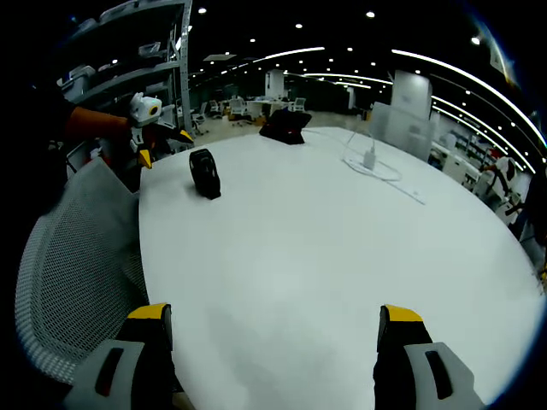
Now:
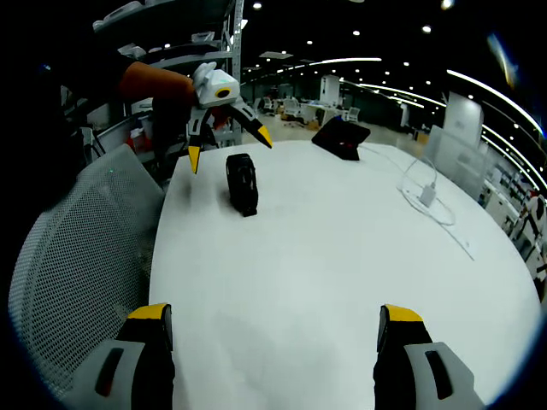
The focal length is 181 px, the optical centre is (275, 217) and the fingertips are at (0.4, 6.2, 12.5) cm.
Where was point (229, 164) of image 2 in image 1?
[192, 159]
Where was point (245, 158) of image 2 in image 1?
[205, 152]
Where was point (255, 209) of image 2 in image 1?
[219, 192]
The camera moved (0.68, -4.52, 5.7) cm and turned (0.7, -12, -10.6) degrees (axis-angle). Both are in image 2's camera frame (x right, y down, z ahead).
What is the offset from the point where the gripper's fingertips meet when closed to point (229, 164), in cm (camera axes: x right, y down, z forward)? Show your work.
Match in image 1: (192, 159)
Lens distortion: too large to triangulate
Depth by eye: about 30.8 cm
Right of the camera: about -8.2 cm
Down from the camera: about -9.4 cm
Offset = (right, down, depth) - fingertips = (-8.2, -9.4, 30.8) - (0.4, 6.2, 12.5) = (-8.6, -15.6, 18.3) cm
Is that point where the fingertips would close? no
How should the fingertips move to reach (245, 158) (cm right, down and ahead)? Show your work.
Match in image 1: (205, 152)
Lens distortion: too large to triangulate
Depth by eye: about 30.7 cm
Right of the camera: about -5.3 cm
Down from the camera: about -10.4 cm
Offset = (right, down, depth) - fingertips = (-5.3, -10.4, 30.7) - (0.4, 6.2, 12.5) = (-5.7, -16.6, 18.2) cm
Is that point where the fingertips would close? no
